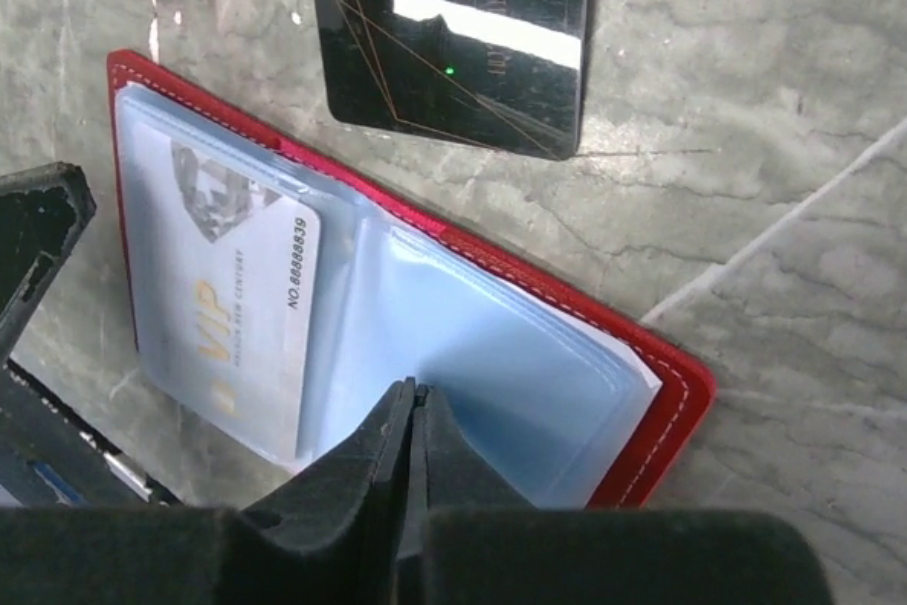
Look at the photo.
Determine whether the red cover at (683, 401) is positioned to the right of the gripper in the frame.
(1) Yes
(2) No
(1)
